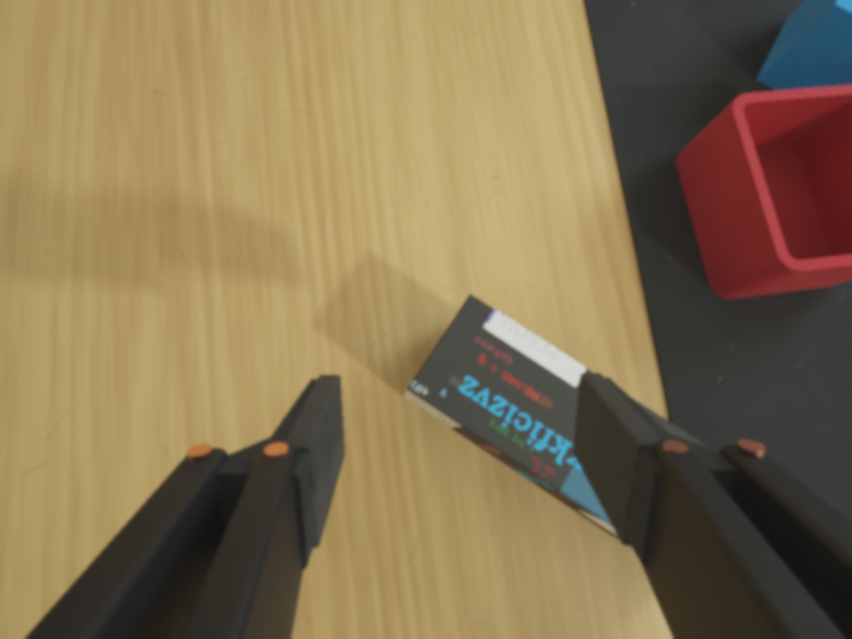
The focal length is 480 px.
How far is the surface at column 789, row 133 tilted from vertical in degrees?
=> 0
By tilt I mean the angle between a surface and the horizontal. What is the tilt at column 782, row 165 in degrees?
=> 0
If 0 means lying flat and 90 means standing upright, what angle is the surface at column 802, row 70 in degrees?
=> 90
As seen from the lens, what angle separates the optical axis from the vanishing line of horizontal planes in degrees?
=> 77
